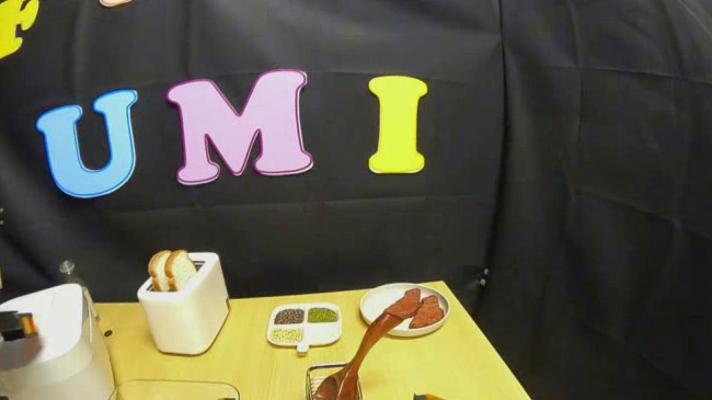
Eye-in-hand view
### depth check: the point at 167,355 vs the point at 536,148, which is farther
the point at 536,148

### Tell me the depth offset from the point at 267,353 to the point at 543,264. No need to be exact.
~30 cm

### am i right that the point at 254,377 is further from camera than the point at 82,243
no

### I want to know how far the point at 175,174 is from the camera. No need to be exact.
~82 cm

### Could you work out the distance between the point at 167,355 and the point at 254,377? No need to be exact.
~21 cm

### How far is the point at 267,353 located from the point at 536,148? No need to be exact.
~92 cm

